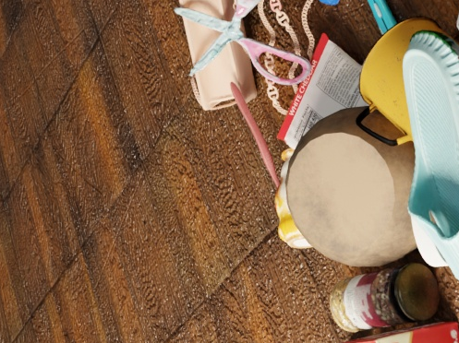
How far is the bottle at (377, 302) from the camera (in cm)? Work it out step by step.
Endpoints: (329, 309), (439, 288)
Actual size: about 11.1 cm
Apparent size = sqrt((439 - 329)^2 + (309 - 288)^2) = 112 px
Focal length: about 850 px
Depth = focal length * actual size / apparent size = 850 * 11.1 / 112 = 84.2 cm
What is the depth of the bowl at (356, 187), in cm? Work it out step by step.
Endpoints: (351, 107), (351, 267)
Actual size: about 15.7 cm
Apparent size = 267 - 107 = 160 px
Depth = focal length * actual size / apparent size = 850 * 15.7 / 160 = 83.4 cm
